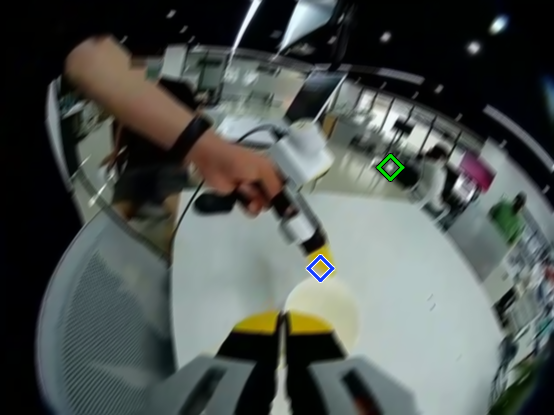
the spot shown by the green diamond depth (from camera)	4.24 metres
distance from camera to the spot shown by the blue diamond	0.24 metres
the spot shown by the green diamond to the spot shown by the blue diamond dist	5.07 metres
